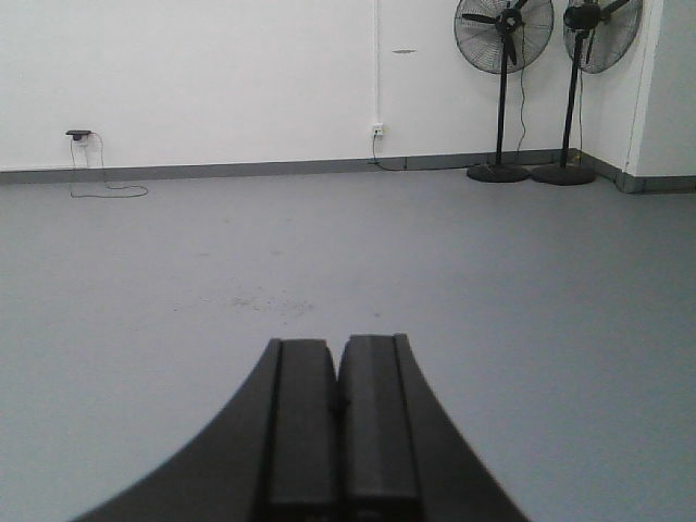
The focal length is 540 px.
Question: How far does the camera sit from the white wall near 219,65 in m? Reply in plain English.
Answer: Measured from the camera, the white wall near 219,65 is 3.65 metres away.

Question: how much behind the grey floor near 544,327 is the socket near 377,129
Measure in m. Reply in plain English.
Answer: Seen from the camera, the socket near 377,129 lies further off than the grey floor near 544,327 by about 1.94 metres.

Question: Depth to the pedestal fan near 502,88, please. Measure in m. Reply in plain English.
Answer: The estimated depth of the pedestal fan near 502,88 from the camera is 3.55 metres.

Question: What is the distance between the camera and the point at 101,250 in m? Reply in plain English.
Answer: The camera is separated from the point at 101,250 by 2.65 metres.

Question: The socket near 377,129 from the white wall near 219,65, distance in m? Reply in plain English.
Answer: Measured point to point, the socket near 377,129 and the white wall near 219,65 are 1.16 metres apart.

Question: I want the one farther from the camera, the point at 454,62 or the point at 309,226. Reply in plain English.
Answer: Of the point at 454,62 and the point at 309,226, the more distant from the viewpoint is the point at 454,62.

Question: how far between the pedestal fan near 502,88 and the point at 202,266
Measure in m. Reply in plain English.
Answer: The Euclidean distance from the pedestal fan near 502,88 to the point at 202,266 measures 2.32 metres.

